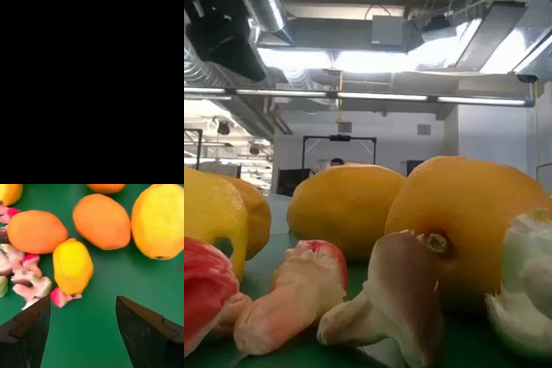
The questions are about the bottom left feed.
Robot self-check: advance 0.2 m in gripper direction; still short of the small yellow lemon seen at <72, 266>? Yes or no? No.
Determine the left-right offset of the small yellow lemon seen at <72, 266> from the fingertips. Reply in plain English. Measured left/right from the fingertips, the small yellow lemon seen at <72, 266> sits 0.006 m to the left.
